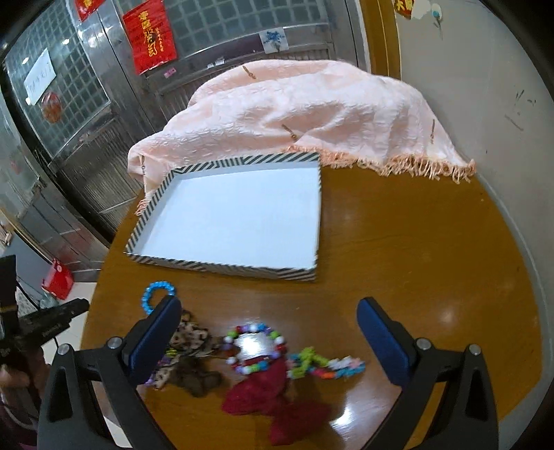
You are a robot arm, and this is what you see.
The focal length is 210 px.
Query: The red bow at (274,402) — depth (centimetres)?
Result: 16.3 centimetres
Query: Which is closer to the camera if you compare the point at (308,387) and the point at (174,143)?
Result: the point at (308,387)
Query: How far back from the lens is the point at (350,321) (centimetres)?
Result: 21.4 centimetres
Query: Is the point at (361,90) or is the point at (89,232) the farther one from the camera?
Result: the point at (89,232)
